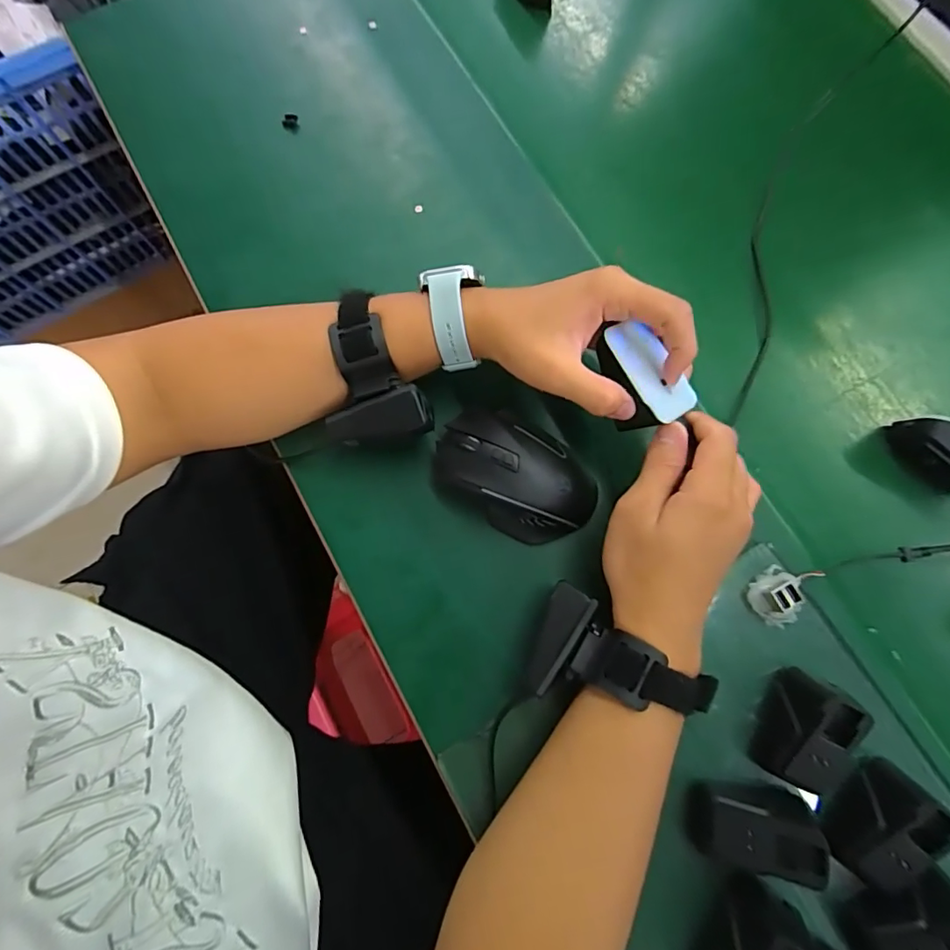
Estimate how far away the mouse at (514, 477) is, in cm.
36.2
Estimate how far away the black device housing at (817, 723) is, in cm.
31.8
